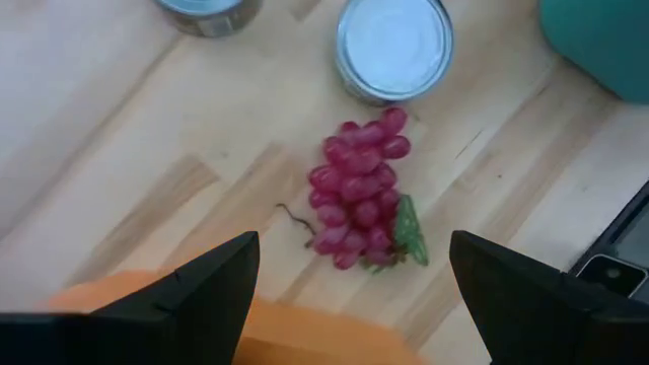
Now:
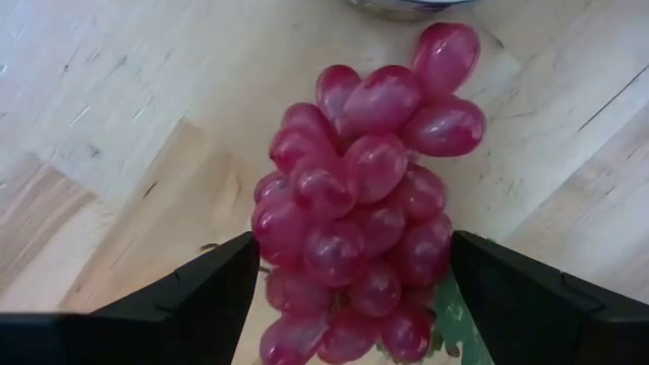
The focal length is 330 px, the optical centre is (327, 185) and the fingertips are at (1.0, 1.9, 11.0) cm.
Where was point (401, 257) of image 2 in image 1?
[378, 198]
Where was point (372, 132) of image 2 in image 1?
[366, 145]
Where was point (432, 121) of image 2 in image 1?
[389, 143]
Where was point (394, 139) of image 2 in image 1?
[374, 149]
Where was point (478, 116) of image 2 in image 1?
[407, 141]
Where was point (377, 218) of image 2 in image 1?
[368, 179]
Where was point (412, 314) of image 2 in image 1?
[383, 227]
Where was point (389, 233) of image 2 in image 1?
[373, 186]
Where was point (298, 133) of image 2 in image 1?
[337, 143]
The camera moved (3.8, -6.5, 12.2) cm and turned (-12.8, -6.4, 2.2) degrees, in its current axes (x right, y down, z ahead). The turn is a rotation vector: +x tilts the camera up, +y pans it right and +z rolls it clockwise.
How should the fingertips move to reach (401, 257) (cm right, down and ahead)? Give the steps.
In image 1: (378, 198)
Lens distortion: small
Without the rotation = (378, 198) rotated by (12.8, 6.4, -2.2) degrees = (417, 120)
Shift in y = 120 - 257 = -137 px
Pixels from centre = 120 - 185 = -65 px
Depth = (focal length × move down - pixels from centre × move ahead) / shift = (330 × (-6.5) - (-65) × 12.2) / (-137) = (-2145 - (-793)) / (-137) = -1352 / (-137) = 9.9 cm
Right of the camera = (x - centre x) × depth / focal length = (401 - 327) × 9.9 / 330 = 2.2 cm
Down from the camera = (y - centre y) × depth / focal length = (257 - 185) × 9.9 / 330 = 2.2 cm
Offset = (right, down, depth) - fingertips = (2.2, 2.2, 9.9) - (1.0, 1.9, 11.0) = (1.2, 0.3, -1.1) cm
Between the fingers? yes
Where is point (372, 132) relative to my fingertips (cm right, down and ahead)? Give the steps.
In image 1: (366, 145)
Lens distortion: small
Without the rotation = (366, 145) rotated by (12.8, 6.4, -2.2) degrees = (404, 63)
Shift in y = 63 - 132 = -69 px
Pixels from centre = 63 - 185 = -122 px
Depth = (focal length × move down - pixels from centre × move ahead) / shift = (330 × (-6.5) - (-122) × 12.2) / (-69) = (-2145 - (-1488.4)) / (-69) = -656.6 / (-69) = 9.5 cm
Right of the camera = (x - centre x) × depth / focal length = (372 - 327) × 9.5 / 330 = 1.3 cm
Down from the camera = (y - centre y) × depth / focal length = (132 - 185) × 9.5 / 330 = -1.5 cm
Offset = (right, down, depth) - fingertips = (1.3, -1.5, 9.5) - (1.0, 1.9, 11.0) = (0.3, -3.4, -1.5) cm
Between the fingers? no
